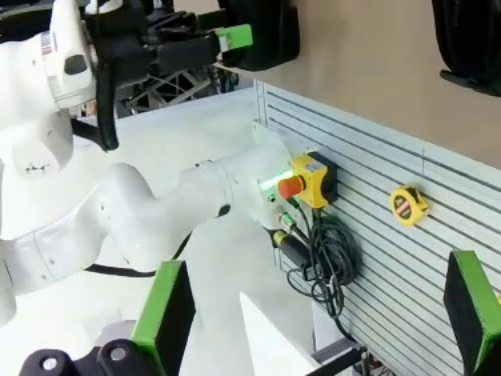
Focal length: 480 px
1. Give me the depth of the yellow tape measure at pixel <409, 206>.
70.4 cm
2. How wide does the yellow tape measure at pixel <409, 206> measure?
6.3 cm
